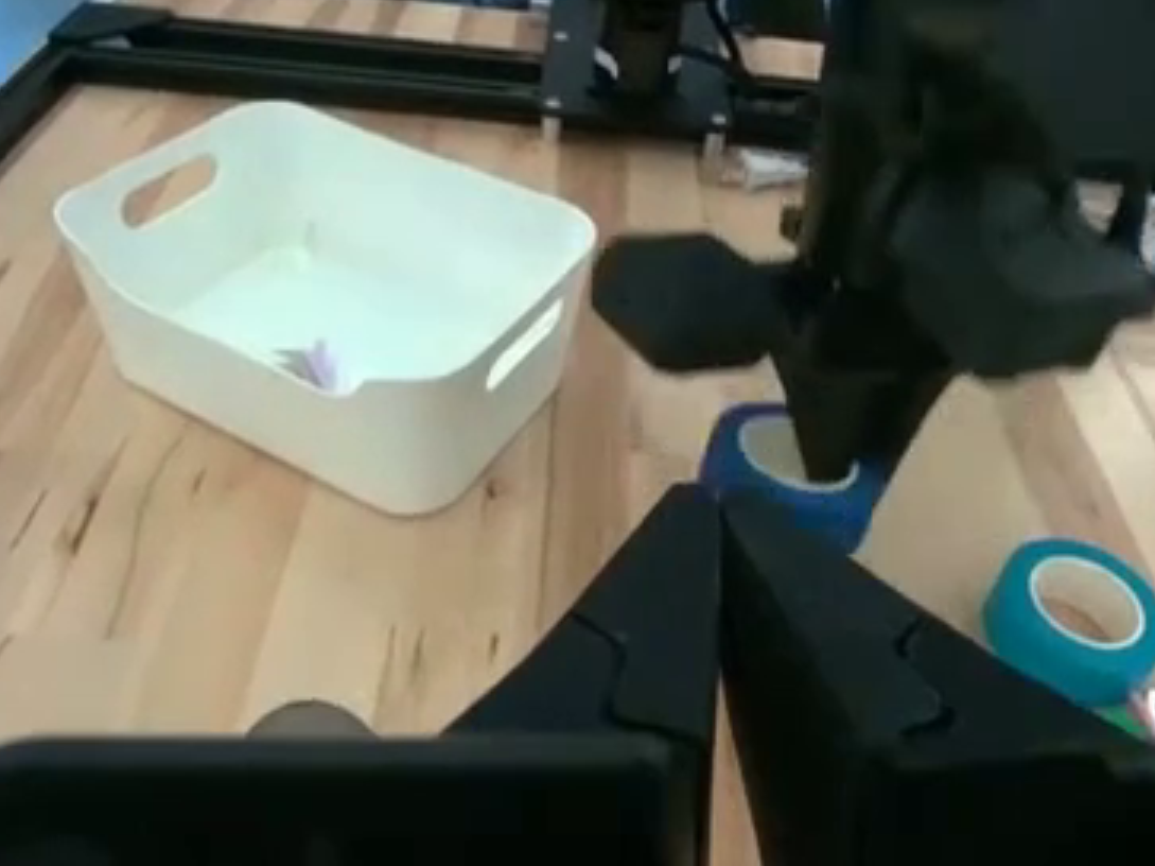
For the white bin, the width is 221 mm.
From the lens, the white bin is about 516 mm away.
